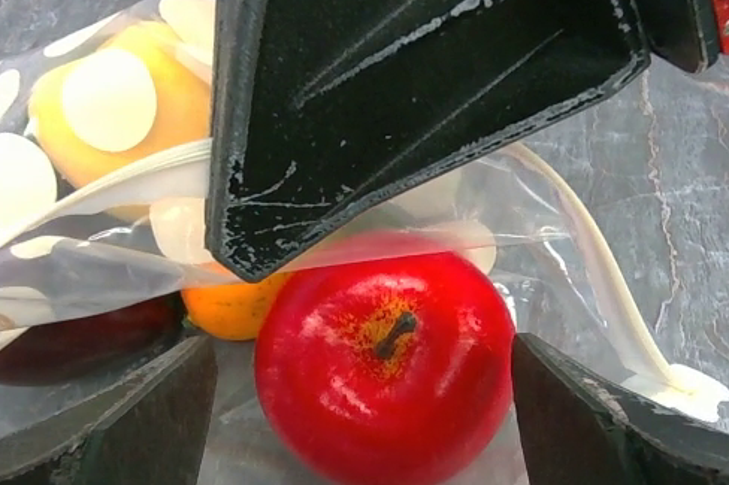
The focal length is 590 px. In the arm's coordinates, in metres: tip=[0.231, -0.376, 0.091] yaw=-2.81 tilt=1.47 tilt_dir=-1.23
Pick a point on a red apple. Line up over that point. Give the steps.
Red apple: pixel (384, 370)
Where the gripper would land: (361, 347)
Error right in the picture ≈ 0.005 m
Error up in the picture ≈ -0.002 m
Picture right, in the arm's axes = (cos(yaw), sin(yaw)) = (cos(-2.81), sin(-2.81)) = (-0.946, -0.326)
Picture up, in the arm's axes = (-sin(yaw), cos(yaw)) = (0.326, -0.946)
Move = error right × picture right + error up × picture up = 0.005 × (-0.946, -0.326) + (-0.002) × (0.326, -0.946) = (-0.005, 0.000) m
Target = tip + move = (0.231, -0.376) + (-0.005, 0.000) = (0.226, -0.376) m
Distance to move = √((-0.005)² + 0.000²) = 0.005 m
Lined up already (within 0.02 m)? 0.005 < 0.02, so yes
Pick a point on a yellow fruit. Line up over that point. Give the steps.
Yellow fruit: pixel (109, 100)
Where the gripper would land: (361, 347)
Error right in the picture ≈ -0.068 m
Error up in the picture ≈ 0.065 m
Picture right, in the arm's axes = (cos(yaw), sin(yaw)) = (cos(-2.81), sin(-2.81)) = (-0.946, -0.326)
Picture up, in the arm's axes = (-sin(yaw), cos(yaw)) = (0.326, -0.946)
Move = error right × picture right + error up × picture up = -0.068 × (-0.946, -0.326) + 0.065 × (0.326, -0.946) = (0.086, -0.039) m
Target = tip + move = (0.231, -0.376) + (0.086, -0.039) = (0.317, -0.415) m
Distance to move = √(0.086² + (-0.039)²) = 0.094 m
Lined up already (within 0.02 m)? 0.094 ≥ 0.02, so no
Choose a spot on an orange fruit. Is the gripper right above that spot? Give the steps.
Orange fruit: pixel (224, 306)
Where the gripper would land: (361, 347)
Error right in the picture ≈ -0.053 m
Error up in the picture ≈ 0.037 m
Picture right, in the arm's axes = (cos(yaw), sin(yaw)) = (cos(-2.81), sin(-2.81)) = (-0.946, -0.326)
Picture up, in the arm's axes = (-sin(yaw), cos(yaw)) = (0.326, -0.946)
Move = error right × picture right + error up × picture up = -0.053 × (-0.946, -0.326) + 0.037 × (0.326, -0.946) = (0.062, -0.018) m
Target = tip + move = (0.231, -0.376) + (0.062, -0.018) = (0.293, -0.394) m
Distance to move = √(0.062² + (-0.018)²) = 0.065 m
Lined up (within 0.02 m)? 0.065 ≥ 0.02, so no
